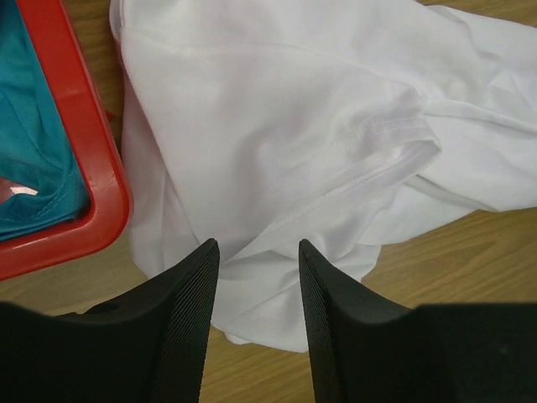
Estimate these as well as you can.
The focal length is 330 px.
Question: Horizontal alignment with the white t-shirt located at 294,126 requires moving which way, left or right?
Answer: right

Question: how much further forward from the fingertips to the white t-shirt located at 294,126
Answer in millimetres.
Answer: 75 mm

